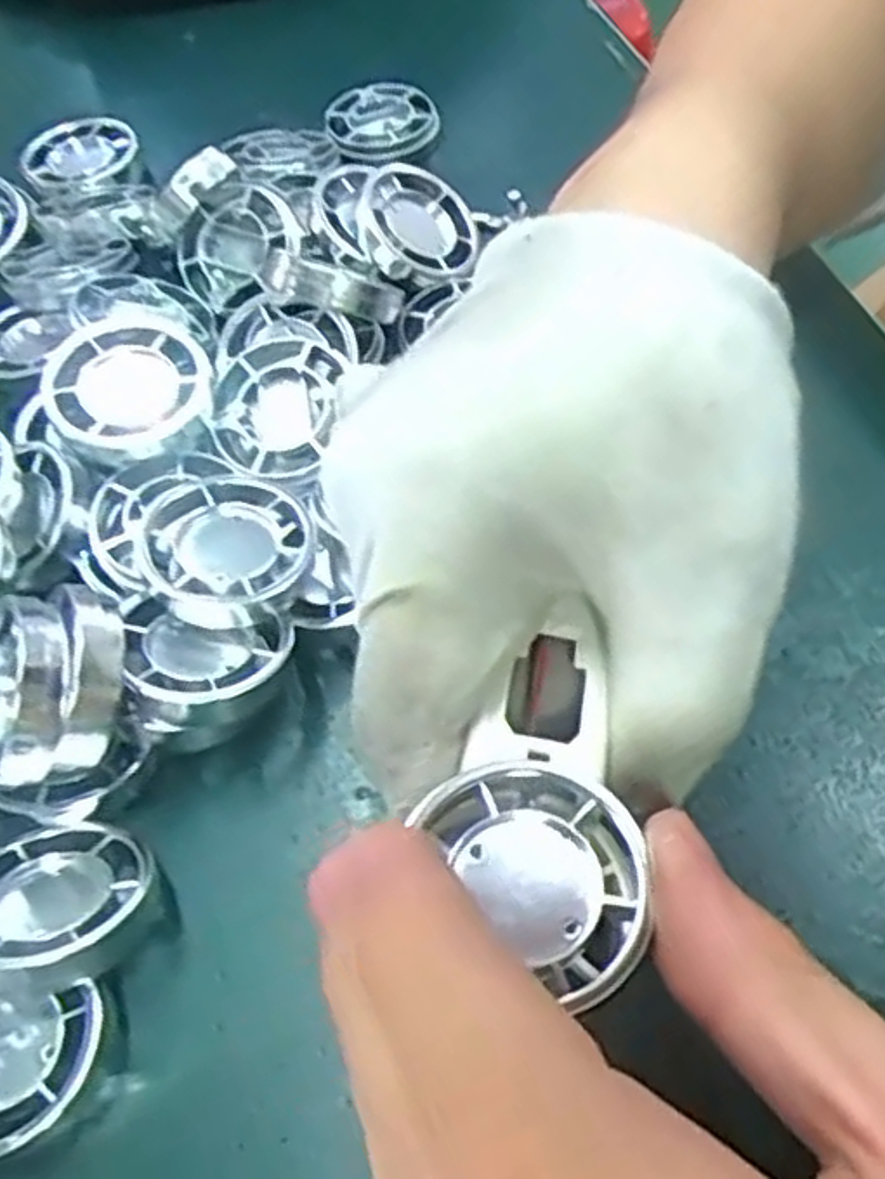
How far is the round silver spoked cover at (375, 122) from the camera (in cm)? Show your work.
Endpoints: (323, 122), (441, 122)
True span ≈ 4.2 cm
Apparent span = 441 - 323 = 118 px
Focal length ≈ 1060 px
Depth = focal length × true span / apparent span = 1060 × 4.2 / 118 = 37.7 cm
